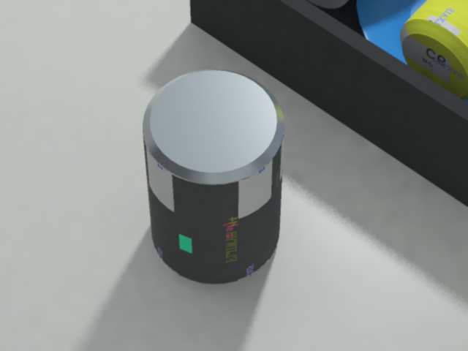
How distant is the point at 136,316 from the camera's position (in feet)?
2.73

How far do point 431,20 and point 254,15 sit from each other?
0.11 metres

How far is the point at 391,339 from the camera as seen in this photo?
82.5 centimetres

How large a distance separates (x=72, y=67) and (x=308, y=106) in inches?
5.89

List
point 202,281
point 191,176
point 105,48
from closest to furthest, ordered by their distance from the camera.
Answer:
point 191,176
point 202,281
point 105,48

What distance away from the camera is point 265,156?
76.3cm

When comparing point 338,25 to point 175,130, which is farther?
point 338,25

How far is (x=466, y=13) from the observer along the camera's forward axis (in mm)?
850

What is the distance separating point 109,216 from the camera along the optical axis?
87.1 centimetres

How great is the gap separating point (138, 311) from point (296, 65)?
0.18 metres

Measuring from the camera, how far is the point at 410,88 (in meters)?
0.83

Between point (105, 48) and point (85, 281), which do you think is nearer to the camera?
point (85, 281)

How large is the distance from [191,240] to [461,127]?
16.2cm

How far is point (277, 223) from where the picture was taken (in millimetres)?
833

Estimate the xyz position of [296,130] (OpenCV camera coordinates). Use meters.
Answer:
(0.038, -0.027, 0.906)

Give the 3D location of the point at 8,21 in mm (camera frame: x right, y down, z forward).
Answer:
(-144, -99, 955)

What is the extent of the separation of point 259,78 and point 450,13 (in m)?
0.14

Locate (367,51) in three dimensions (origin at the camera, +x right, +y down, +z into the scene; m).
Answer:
(0.076, -0.070, 0.844)

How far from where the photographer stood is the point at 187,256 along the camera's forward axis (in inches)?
32.32

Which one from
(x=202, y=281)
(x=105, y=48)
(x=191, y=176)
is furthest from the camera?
(x=105, y=48)

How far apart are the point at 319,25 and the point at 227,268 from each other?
0.493 ft

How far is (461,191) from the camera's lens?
868 mm
